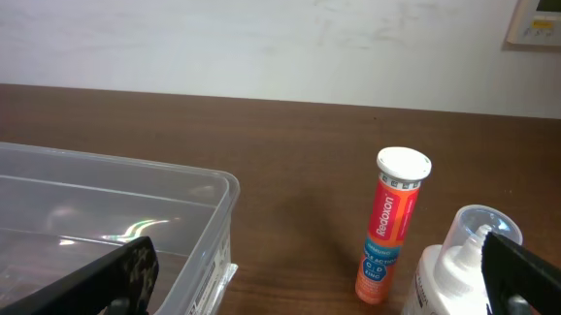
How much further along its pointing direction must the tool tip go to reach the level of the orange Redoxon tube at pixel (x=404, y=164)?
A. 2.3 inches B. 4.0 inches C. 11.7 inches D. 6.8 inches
B
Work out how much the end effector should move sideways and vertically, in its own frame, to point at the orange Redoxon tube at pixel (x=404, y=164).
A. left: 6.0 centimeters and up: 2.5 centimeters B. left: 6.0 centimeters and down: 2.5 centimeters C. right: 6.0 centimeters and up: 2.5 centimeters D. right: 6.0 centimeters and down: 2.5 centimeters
D
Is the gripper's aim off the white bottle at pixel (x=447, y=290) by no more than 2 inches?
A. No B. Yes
A
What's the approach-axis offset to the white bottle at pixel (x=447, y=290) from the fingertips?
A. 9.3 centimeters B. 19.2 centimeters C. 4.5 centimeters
C
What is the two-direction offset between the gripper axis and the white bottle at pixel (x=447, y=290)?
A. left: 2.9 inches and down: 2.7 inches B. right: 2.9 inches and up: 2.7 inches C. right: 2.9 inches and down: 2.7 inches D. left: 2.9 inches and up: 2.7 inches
C
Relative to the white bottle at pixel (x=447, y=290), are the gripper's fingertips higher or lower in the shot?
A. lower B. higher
B
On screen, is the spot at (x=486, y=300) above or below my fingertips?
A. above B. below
B
